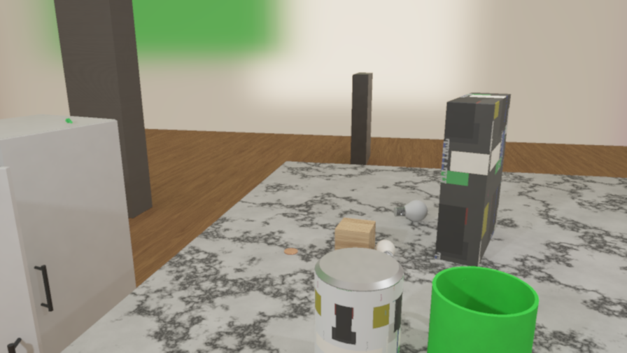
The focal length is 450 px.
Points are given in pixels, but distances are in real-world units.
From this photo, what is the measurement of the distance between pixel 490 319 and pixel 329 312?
0.413 ft

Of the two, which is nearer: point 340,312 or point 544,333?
point 340,312

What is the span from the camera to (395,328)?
1.205 feet

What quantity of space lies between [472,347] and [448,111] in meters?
0.315

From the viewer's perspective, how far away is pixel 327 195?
0.924 meters

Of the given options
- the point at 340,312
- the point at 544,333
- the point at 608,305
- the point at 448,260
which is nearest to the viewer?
the point at 340,312

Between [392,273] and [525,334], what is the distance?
0.118 m

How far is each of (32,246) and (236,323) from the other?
833mm

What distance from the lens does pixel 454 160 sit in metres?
0.595

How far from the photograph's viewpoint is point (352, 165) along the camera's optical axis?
3.847 ft

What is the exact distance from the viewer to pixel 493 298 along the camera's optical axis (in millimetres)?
432

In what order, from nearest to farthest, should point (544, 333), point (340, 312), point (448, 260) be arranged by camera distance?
point (340, 312) < point (544, 333) < point (448, 260)

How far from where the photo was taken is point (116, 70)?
7.816 ft

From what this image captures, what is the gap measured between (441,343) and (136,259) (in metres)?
1.947

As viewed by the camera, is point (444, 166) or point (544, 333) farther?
point (444, 166)

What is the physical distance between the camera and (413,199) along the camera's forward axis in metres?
0.902

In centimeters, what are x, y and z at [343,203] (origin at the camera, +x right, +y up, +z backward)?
(5.9, -5.2, -87.7)

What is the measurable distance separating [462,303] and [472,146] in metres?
0.220

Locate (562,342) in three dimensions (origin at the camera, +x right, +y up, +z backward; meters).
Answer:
(0.249, -0.166, -0.454)

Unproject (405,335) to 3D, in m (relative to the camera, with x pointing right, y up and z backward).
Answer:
(0.095, -0.163, -0.467)

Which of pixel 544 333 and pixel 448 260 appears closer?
pixel 544 333

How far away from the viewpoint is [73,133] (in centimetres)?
114.8

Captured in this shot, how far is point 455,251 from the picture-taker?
622mm
